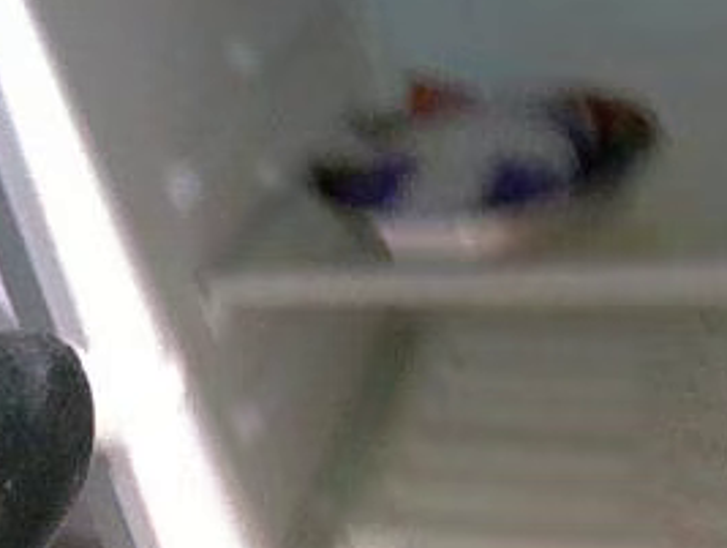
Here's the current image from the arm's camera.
[request] Depth reading at the spot at (14, 233)? (in centimeters)
[reply] 39.9 cm
[request] Depth reading at the spot at (701, 489)? (in centimeters)
[reply] 53.4 cm
[request] Depth reading at the spot at (66, 36)? (in centimeters)
[reply] 39.4 cm
[request] Depth reading at the spot at (39, 107)? (in centimeters)
[reply] 38.4 cm
[request] Depth reading at the spot at (333, 124)? (in centimeters)
[reply] 61.8 cm
